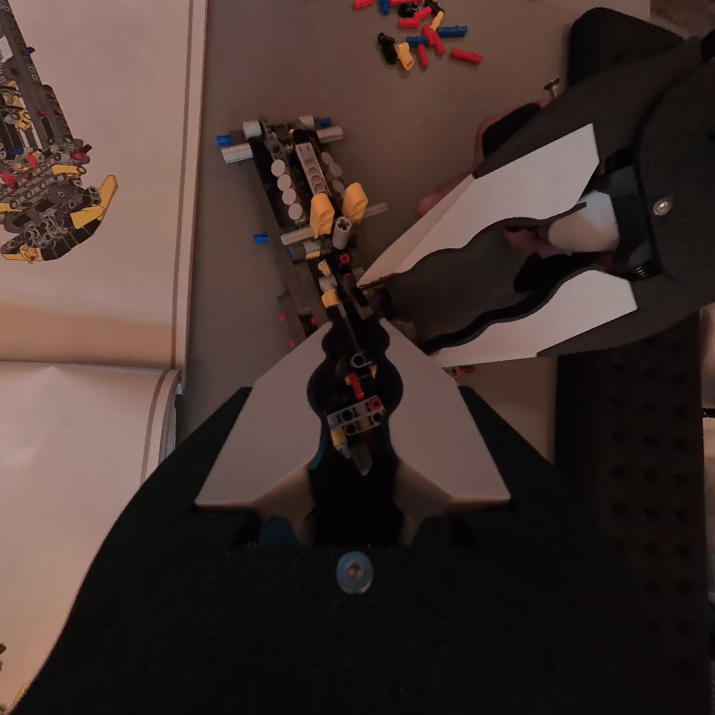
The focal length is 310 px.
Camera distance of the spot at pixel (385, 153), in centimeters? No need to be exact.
It's about 21 centimeters away.
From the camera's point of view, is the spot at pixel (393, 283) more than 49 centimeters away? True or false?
False
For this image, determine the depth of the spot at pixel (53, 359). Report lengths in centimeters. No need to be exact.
Somewhere near 16 centimeters.
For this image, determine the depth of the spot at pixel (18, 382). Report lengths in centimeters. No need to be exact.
Its depth is about 14 centimeters.
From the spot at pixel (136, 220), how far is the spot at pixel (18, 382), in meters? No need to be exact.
Somewhere around 0.10 meters.
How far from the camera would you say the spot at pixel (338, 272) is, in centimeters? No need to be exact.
That's 16 centimeters.
